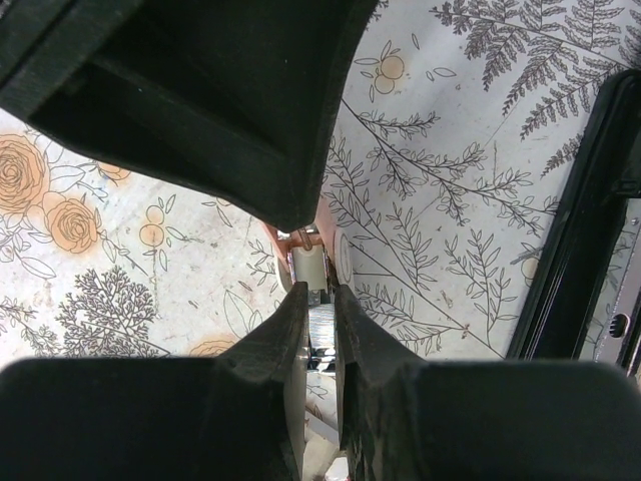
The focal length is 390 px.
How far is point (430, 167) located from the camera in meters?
0.170

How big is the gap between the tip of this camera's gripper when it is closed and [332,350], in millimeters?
32

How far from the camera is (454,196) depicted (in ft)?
0.558

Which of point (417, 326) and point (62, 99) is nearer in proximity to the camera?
point (62, 99)

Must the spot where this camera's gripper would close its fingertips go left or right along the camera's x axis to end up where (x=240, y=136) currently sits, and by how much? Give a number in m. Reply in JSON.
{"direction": "left", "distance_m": 0.017}

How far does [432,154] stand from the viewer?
169 millimetres

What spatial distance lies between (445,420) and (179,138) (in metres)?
0.081

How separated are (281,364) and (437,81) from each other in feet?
0.462

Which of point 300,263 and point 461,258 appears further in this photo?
point 461,258

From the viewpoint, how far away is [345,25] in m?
0.064

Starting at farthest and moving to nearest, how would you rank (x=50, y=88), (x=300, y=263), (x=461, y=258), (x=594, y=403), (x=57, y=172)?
1. (x=57, y=172)
2. (x=461, y=258)
3. (x=300, y=263)
4. (x=50, y=88)
5. (x=594, y=403)

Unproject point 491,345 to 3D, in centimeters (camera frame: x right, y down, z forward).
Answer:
(7.5, 4.5, 17.5)

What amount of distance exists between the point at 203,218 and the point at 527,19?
0.163 m

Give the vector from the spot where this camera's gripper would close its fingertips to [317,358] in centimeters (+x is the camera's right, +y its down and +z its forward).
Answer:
(-0.2, 3.0, 1.9)

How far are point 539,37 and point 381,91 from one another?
0.067m

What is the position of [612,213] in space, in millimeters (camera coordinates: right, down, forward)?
(109, -12, 147)

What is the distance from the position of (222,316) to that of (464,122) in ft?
0.462

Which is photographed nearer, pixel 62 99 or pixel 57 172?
pixel 62 99

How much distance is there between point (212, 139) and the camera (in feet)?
0.286

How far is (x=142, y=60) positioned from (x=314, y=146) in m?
0.040

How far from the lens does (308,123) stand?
86mm

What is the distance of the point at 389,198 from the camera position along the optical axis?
0.570 ft

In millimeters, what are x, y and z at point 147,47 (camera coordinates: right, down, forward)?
(-30, -34, 66)

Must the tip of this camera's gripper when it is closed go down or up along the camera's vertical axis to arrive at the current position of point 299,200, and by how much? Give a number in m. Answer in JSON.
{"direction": "up", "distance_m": 0.031}

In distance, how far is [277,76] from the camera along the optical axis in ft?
0.248

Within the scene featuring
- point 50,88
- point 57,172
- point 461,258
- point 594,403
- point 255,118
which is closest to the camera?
point 594,403

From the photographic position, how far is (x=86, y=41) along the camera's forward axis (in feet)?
0.186
